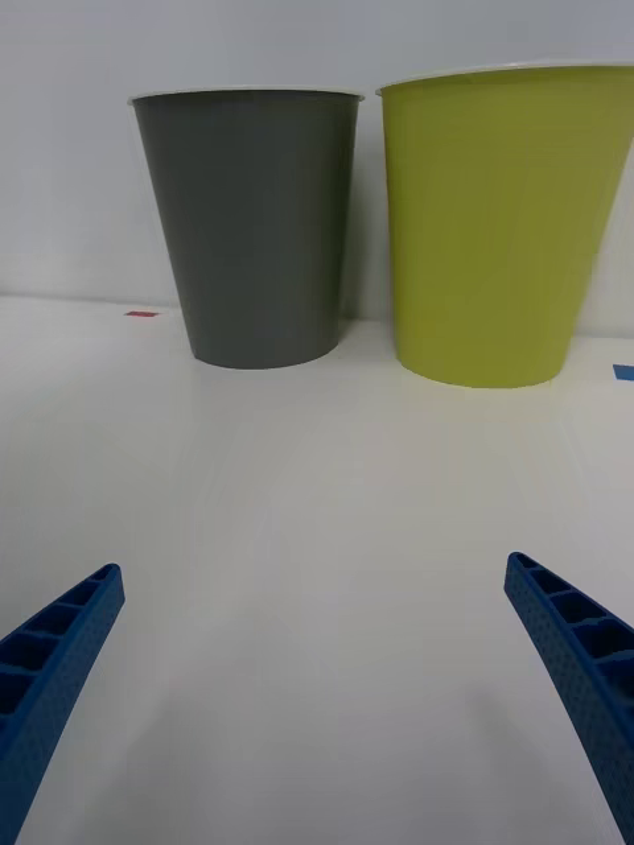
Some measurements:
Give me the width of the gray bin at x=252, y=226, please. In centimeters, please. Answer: Approximately 17.0cm
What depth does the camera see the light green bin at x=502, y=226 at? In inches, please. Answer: Approximately 14.9in
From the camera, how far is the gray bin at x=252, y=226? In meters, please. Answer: Approximately 0.432m
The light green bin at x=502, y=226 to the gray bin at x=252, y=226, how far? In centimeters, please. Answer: Approximately 19.8cm
